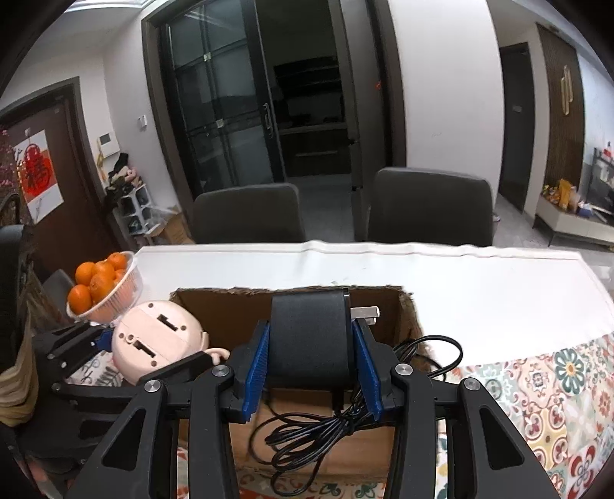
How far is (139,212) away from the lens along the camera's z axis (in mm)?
1441

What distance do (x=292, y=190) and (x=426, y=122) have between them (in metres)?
0.897

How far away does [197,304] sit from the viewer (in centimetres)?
22.8

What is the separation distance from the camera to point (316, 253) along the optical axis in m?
0.507

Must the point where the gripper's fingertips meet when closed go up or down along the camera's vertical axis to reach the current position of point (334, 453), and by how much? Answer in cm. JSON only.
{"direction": "down", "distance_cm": 16.8}

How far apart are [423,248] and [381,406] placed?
0.464 metres

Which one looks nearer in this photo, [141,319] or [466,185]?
[141,319]

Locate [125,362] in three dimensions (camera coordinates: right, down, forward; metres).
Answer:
(-0.116, 0.061, 0.104)

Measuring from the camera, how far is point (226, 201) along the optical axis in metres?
0.631

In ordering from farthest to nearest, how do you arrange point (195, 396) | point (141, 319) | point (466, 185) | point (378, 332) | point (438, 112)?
point (438, 112), point (466, 185), point (378, 332), point (141, 319), point (195, 396)

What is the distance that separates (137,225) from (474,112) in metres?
2.361

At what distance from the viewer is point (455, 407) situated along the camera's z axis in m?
0.060

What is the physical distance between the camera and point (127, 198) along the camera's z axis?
1.342 m

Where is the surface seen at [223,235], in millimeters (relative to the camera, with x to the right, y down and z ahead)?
(-252, -85, 651)

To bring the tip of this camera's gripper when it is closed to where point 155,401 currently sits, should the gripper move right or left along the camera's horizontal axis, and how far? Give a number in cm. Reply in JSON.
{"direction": "left", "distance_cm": 5.1}

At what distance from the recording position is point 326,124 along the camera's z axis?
2.654 metres

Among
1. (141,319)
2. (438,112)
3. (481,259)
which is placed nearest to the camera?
(141,319)

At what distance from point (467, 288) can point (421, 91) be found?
1041 millimetres

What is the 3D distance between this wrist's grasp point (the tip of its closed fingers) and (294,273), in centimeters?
33.7

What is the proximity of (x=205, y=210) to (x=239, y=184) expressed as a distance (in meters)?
0.950

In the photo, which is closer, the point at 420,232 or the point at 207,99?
the point at 420,232

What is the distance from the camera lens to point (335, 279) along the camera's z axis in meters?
0.433

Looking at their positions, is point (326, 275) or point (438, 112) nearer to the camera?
point (326, 275)

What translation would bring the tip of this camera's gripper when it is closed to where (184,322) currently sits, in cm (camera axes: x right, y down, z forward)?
(-8.6, 0.3, 1.1)

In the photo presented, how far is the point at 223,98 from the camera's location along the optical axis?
1128 millimetres

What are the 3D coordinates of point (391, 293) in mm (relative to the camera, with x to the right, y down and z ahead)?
(66, 23, 184)

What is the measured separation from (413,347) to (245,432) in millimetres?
221
